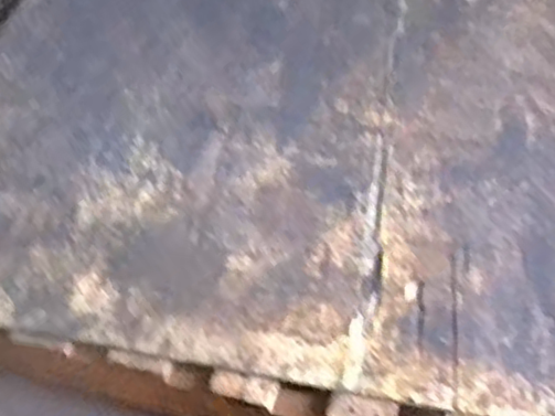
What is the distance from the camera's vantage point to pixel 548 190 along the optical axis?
1136mm

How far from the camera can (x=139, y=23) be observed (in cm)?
142.3

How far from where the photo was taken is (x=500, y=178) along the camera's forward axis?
1153 mm

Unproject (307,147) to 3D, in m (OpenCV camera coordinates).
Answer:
(0.048, -0.098, 1.190)

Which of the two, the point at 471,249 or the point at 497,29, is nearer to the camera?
the point at 471,249

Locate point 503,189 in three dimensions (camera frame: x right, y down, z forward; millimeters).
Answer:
(351, -28, 1142)

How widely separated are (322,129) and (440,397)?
513 mm

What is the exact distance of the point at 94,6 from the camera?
1478mm

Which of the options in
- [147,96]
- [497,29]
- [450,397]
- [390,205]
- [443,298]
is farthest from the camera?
[497,29]

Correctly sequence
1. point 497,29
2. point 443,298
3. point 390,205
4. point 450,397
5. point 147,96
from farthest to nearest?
point 497,29 > point 147,96 > point 390,205 > point 443,298 > point 450,397

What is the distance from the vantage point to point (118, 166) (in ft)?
3.75

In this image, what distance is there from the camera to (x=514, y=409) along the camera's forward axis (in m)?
0.88

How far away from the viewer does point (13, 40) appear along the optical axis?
143.2cm

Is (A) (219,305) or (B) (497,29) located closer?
(A) (219,305)

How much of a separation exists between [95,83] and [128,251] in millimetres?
405

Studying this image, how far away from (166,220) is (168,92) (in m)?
0.29

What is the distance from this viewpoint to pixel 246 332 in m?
0.94

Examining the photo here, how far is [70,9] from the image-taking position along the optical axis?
148.0 cm

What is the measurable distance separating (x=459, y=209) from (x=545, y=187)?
0.14 m

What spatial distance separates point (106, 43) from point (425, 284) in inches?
30.30

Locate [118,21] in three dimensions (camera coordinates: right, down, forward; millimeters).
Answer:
(-313, -364, 1435)

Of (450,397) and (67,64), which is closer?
(450,397)

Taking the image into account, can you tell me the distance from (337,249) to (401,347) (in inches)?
7.05
